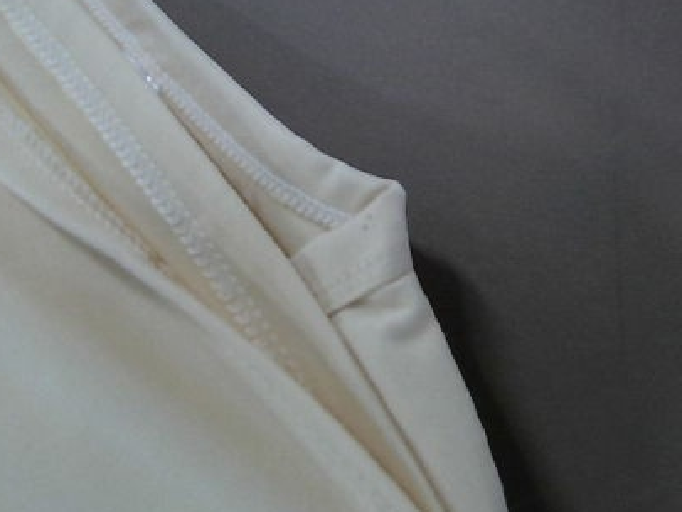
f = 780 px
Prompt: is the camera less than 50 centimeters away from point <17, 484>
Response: yes

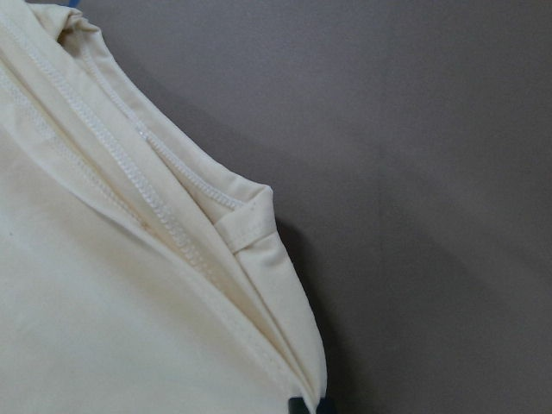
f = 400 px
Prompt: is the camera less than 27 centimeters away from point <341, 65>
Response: yes

